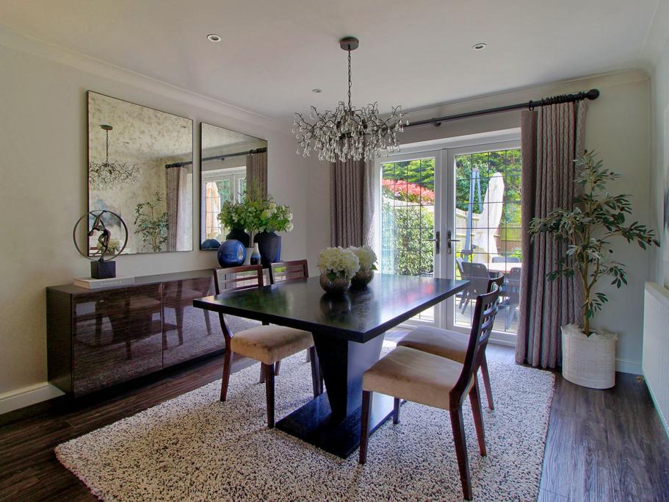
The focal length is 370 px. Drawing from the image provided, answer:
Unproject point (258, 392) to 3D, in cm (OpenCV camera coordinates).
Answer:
(-57, 104, 272)

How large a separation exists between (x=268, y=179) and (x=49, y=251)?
2.34 meters

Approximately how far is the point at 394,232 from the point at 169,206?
2.58 m

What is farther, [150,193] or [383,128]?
[150,193]

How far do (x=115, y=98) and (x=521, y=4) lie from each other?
2.97 metres

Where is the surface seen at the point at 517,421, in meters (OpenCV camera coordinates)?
(1.15, 1.07, 2.38)

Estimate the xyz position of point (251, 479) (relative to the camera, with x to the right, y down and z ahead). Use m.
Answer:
(-0.40, 1.10, 1.78)

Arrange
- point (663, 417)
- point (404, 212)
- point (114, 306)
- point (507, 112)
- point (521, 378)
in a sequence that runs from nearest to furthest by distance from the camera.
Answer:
point (663, 417) → point (114, 306) → point (521, 378) → point (507, 112) → point (404, 212)

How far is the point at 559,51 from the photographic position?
2.77 m

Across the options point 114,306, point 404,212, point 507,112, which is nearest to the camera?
point 114,306

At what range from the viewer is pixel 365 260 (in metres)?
2.53

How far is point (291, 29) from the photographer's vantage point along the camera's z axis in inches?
94.8

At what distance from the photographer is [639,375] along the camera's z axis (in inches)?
124

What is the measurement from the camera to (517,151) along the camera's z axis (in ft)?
12.5

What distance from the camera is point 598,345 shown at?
2.92 metres

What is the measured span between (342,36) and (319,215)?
2632mm

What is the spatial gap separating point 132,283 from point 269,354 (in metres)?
1.31

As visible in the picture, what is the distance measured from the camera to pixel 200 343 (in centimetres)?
324

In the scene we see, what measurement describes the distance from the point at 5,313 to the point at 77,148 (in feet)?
4.17

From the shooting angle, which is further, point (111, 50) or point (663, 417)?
point (111, 50)

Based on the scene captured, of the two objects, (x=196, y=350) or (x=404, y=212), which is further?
(x=404, y=212)

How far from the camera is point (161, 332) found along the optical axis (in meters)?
2.91

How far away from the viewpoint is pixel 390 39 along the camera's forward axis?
2.54 m
